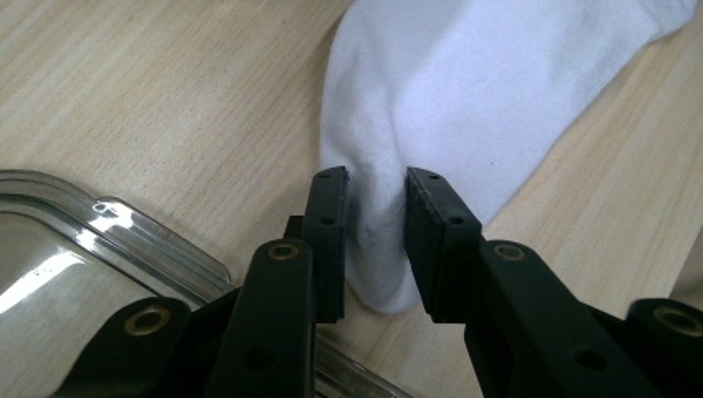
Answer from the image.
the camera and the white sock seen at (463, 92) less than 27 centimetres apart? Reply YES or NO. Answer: YES
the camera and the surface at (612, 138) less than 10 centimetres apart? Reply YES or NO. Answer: NO
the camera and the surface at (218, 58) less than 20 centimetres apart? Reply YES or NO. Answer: YES
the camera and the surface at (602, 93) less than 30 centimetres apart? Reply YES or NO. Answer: YES
